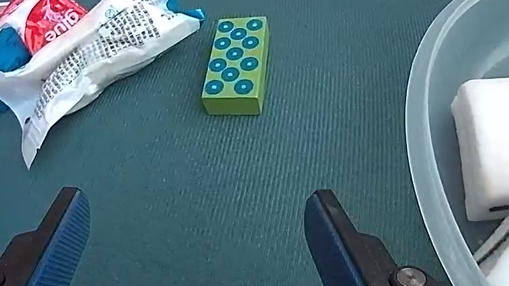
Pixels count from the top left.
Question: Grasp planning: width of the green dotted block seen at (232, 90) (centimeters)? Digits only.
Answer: 3.1

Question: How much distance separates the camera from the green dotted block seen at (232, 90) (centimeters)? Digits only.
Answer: 20.4

